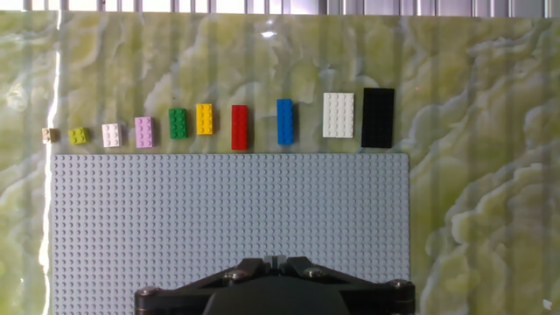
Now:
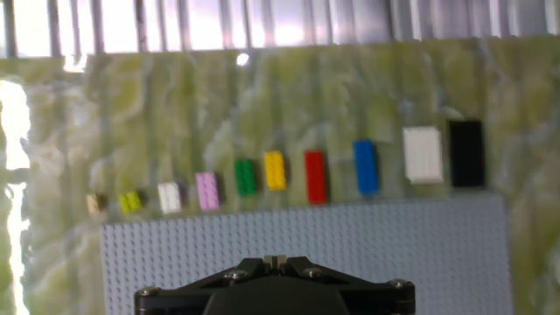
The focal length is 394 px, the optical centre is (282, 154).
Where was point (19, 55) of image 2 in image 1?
out of view
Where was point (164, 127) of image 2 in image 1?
[113, 75]
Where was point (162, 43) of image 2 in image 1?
[118, 4]
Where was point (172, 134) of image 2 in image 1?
[120, 82]
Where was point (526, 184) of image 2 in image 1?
[431, 149]
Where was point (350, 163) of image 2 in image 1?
[273, 118]
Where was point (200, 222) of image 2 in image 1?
[137, 159]
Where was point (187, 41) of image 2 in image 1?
[140, 4]
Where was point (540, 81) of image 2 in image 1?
[452, 57]
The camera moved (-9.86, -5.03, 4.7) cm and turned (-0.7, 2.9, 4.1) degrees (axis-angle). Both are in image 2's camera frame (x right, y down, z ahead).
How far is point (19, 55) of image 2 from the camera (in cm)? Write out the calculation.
Same point in image 1: out of view, so can't triangulate
Estimated depth ≈ 36.4 cm
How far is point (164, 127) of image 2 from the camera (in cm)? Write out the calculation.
Same point in image 1: (113, 75)
Lens distortion: small
Without the rotation = (113, 75) rotated by (0.7, -2.9, -4.1) degrees = (83, 81)
Disparity in x = 83 − 164 = -81 px
Pixels from centre = 83 − 282 = -199 px
Depth = (focal length × move right − pixels from centre × move ahead) / disparity = (394 × (-9.86) − (-199) × 4.7) / (-81) = (-3884.84 − (-935.3)) / (-81) = -2949.54 / (-81) = 36.4 cm
